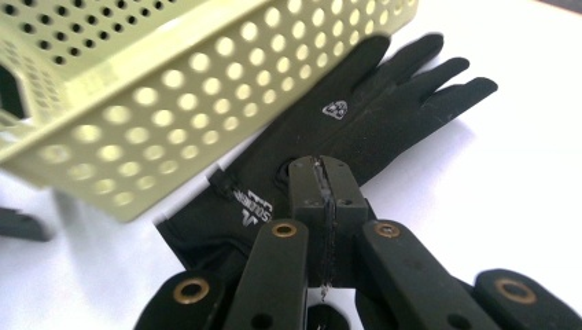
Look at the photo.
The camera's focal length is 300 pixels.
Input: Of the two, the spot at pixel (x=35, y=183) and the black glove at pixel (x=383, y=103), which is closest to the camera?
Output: the spot at pixel (x=35, y=183)
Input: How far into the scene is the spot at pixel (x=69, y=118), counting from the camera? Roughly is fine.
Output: approximately 0.13 m
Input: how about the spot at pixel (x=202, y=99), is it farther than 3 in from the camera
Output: yes
